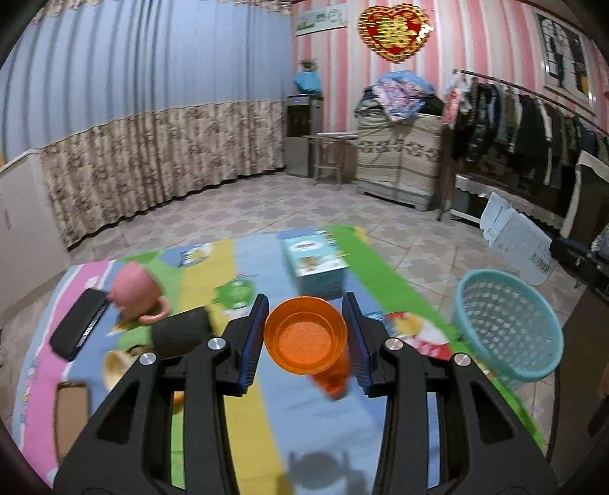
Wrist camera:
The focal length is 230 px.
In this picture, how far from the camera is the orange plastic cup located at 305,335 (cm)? 10.2 cm
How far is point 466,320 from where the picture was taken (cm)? 25.8 cm
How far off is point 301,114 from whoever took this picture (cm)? 250.9 cm
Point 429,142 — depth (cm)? 162.3 cm
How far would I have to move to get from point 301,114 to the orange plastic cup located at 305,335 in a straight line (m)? 2.869 m
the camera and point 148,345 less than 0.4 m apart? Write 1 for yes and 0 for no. 1
